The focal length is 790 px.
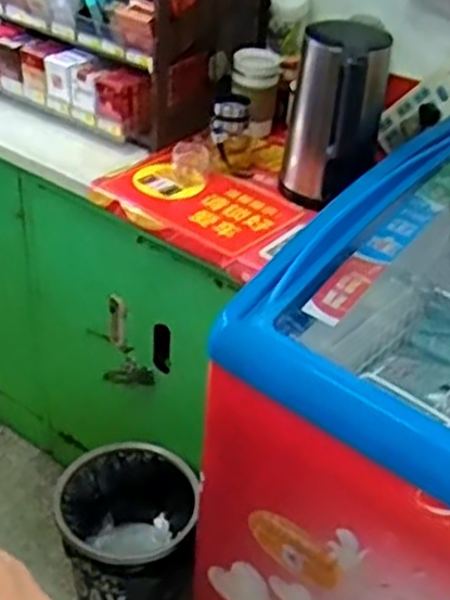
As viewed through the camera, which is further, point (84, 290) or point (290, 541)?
point (84, 290)

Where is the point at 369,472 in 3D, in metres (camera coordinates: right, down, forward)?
(0.170, 0.203, 0.919)

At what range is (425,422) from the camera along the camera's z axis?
0.88m

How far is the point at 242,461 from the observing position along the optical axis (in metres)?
1.08

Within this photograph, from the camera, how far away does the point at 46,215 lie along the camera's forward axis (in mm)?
1457

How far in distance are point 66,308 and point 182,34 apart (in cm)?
56.5

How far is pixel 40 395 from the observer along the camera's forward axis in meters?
1.79

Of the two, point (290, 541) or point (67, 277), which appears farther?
point (67, 277)

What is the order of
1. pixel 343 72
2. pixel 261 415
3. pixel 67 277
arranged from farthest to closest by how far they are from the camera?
pixel 67 277 → pixel 343 72 → pixel 261 415

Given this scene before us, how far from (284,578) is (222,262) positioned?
0.47m

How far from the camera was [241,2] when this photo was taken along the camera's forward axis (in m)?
1.44

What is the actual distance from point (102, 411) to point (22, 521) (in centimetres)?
30.7

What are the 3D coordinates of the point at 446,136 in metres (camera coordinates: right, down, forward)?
(0.330, -0.244, 1.192)

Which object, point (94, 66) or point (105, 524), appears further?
point (105, 524)

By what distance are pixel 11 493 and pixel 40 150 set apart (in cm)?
76.1

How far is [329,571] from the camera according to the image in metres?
1.06

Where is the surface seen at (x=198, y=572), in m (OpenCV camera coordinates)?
(-0.043, 0.453, 1.287)

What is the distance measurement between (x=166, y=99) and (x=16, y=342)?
0.67 metres

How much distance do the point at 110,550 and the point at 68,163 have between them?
690 mm

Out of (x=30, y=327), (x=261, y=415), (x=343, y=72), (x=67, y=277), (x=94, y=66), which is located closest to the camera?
(x=261, y=415)

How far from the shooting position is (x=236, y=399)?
1024 millimetres

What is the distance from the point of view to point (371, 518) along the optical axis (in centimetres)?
95.5

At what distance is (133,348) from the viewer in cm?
146.5
